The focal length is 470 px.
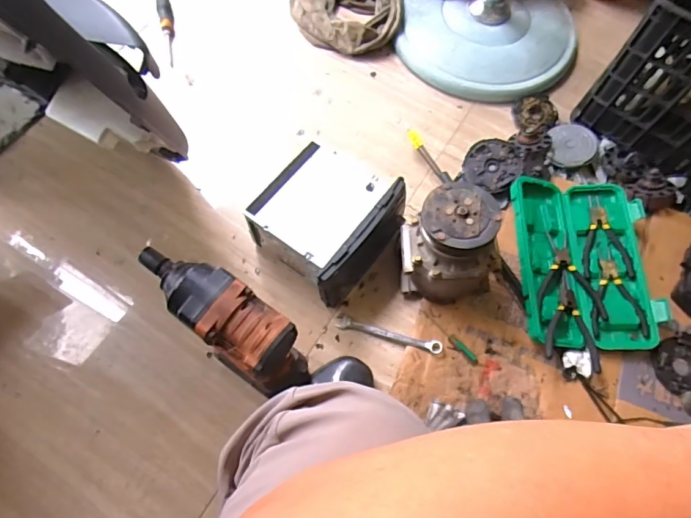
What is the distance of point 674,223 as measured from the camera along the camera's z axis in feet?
2.68

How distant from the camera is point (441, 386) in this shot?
739mm

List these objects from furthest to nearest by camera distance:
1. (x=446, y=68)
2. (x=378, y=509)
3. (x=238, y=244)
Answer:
1. (x=446, y=68)
2. (x=238, y=244)
3. (x=378, y=509)

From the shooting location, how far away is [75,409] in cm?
70.9

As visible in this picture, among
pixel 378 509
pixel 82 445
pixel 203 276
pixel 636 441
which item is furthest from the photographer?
pixel 82 445

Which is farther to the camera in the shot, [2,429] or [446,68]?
[446,68]

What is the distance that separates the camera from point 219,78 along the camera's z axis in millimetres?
991

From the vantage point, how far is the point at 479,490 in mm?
164

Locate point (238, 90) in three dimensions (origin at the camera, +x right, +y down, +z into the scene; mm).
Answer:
(-223, -350, 977)

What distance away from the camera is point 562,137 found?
89.1cm

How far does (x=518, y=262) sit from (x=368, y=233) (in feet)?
0.90

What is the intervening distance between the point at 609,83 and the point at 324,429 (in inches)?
32.98

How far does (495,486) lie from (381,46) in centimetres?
99.8

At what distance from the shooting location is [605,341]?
0.76m

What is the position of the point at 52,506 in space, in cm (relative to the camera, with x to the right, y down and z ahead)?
(-41.1, 34.8, 66.1)

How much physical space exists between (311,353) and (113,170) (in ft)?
1.69

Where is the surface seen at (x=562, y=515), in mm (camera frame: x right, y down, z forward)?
(75, 89, 164)

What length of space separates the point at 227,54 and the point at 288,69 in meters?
0.14

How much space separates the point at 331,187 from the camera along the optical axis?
0.74 metres

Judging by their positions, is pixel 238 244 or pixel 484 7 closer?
pixel 238 244

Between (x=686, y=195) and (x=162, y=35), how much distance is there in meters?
1.10

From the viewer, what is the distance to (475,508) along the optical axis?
6.25 inches

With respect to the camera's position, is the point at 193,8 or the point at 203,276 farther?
the point at 193,8
